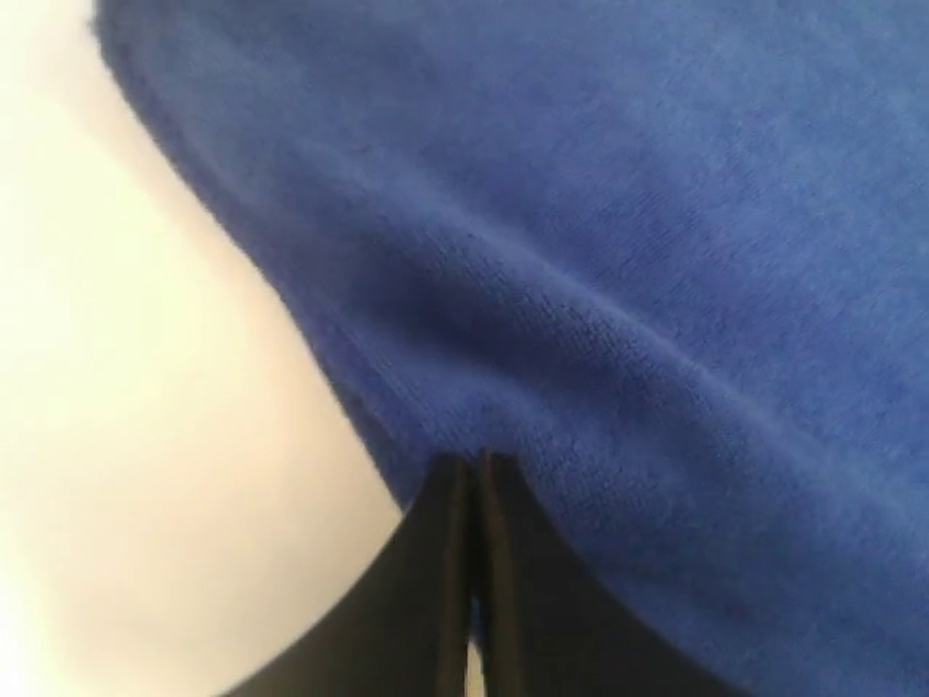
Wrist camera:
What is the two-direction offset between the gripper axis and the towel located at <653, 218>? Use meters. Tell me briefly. Go 0.038 m right and 0.039 m up.
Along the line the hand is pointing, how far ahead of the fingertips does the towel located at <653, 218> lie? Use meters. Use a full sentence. Along where the gripper points, the separation between its tips and the towel located at <653, 218> is 0.045 m.
